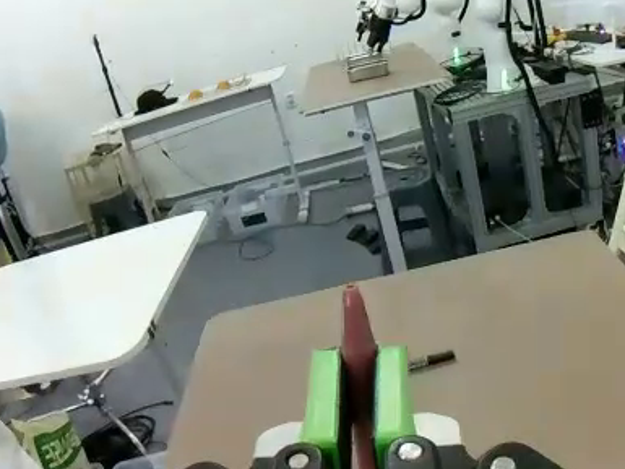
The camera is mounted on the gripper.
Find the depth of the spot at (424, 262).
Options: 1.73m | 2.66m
2.66m
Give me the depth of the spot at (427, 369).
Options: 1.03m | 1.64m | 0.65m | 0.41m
0.65m
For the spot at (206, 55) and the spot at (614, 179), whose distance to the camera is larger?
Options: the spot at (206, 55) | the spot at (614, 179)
the spot at (206, 55)
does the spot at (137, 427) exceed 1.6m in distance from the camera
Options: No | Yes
Yes
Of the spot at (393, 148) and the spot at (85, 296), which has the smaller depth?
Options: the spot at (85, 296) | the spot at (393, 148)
the spot at (85, 296)
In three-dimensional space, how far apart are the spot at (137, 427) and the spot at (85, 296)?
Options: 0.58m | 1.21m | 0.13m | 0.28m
1.21m
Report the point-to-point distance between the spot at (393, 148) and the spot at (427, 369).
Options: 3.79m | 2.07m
3.79m
